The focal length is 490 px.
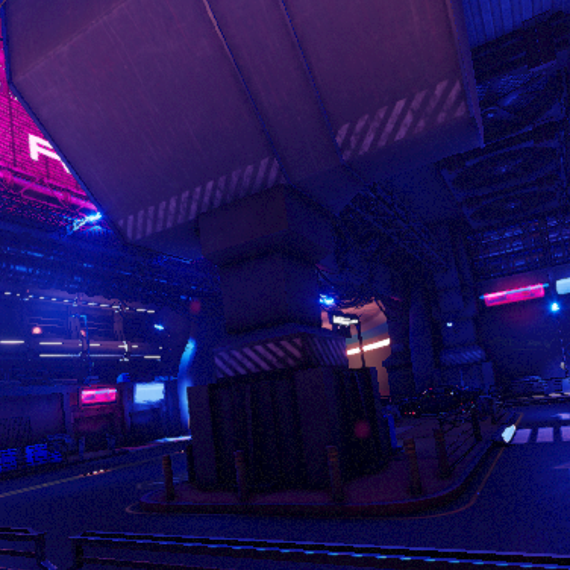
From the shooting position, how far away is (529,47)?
16.9m

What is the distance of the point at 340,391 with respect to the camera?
39.3 ft

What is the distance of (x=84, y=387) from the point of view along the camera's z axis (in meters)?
33.0

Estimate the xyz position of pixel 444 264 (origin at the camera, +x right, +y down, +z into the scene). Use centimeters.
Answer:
(1058, -111, 3331)

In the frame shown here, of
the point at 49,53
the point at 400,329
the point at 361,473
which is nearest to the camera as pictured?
the point at 361,473

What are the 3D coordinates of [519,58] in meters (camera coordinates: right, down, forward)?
(7.29, -6.90, 16.81)

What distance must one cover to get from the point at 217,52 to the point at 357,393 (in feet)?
28.0

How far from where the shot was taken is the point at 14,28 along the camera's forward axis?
43.1ft

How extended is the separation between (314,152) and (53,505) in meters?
12.0

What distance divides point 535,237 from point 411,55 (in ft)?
95.2

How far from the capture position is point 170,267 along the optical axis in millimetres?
34805

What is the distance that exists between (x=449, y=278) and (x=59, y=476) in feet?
91.4

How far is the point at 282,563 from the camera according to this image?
20.9 ft

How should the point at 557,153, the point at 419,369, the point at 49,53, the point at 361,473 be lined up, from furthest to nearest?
the point at 419,369 > the point at 557,153 > the point at 49,53 > the point at 361,473

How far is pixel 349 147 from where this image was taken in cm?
1181

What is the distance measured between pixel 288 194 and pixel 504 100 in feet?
34.9

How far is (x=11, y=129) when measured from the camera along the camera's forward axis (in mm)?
39261

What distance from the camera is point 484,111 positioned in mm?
19216

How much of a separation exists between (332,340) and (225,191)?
494 cm

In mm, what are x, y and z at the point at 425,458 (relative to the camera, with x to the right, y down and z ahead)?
(3819, 4776, 12816)

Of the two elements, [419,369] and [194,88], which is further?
[419,369]

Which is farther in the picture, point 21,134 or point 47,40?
point 21,134

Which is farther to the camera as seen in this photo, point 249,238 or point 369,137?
point 249,238
